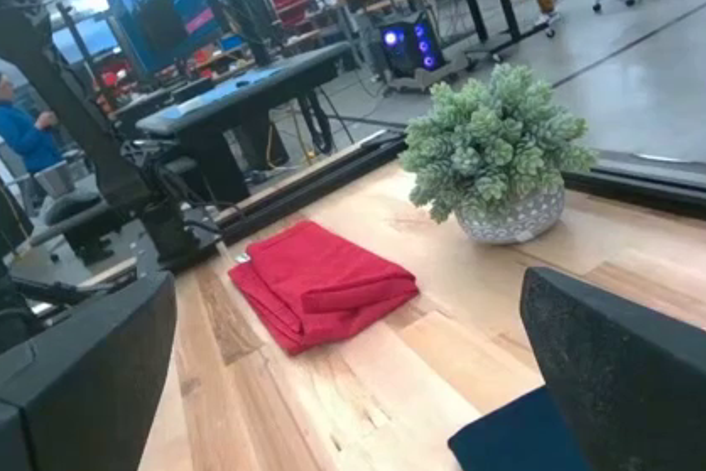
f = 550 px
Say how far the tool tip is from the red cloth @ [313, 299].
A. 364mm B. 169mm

A

